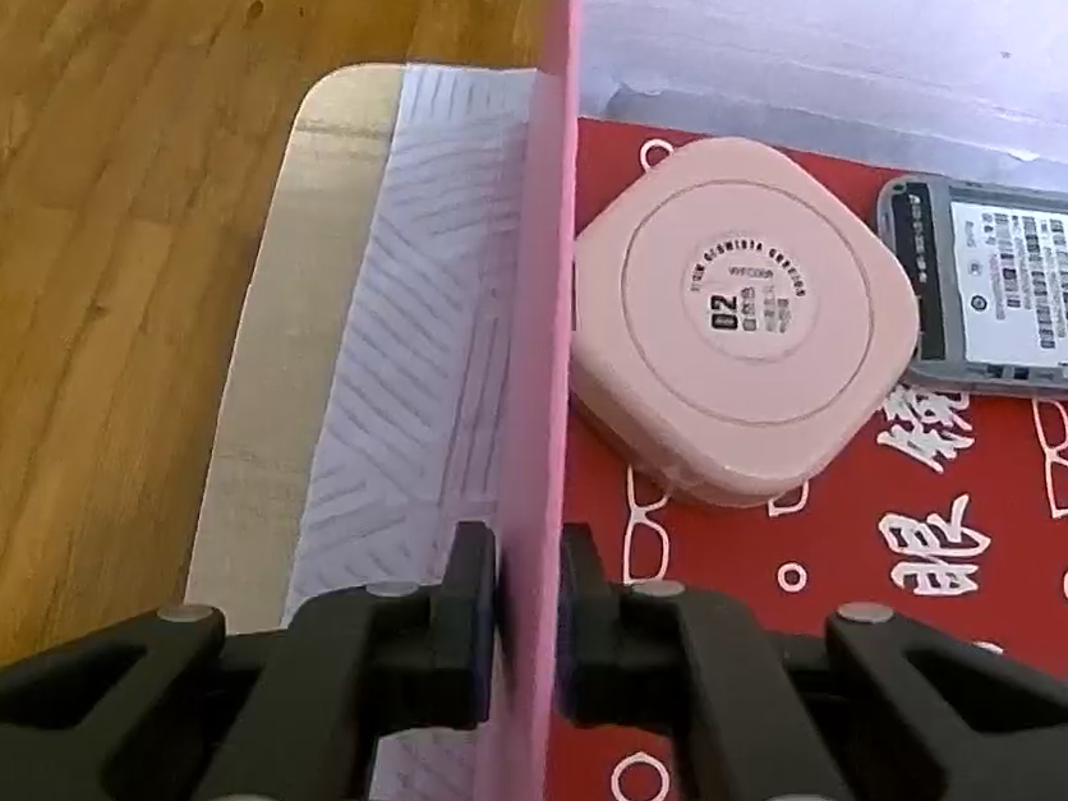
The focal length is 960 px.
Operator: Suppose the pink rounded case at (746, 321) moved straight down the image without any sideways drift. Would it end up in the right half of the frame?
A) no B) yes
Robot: B
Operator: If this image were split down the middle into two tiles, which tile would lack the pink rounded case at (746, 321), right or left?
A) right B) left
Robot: B
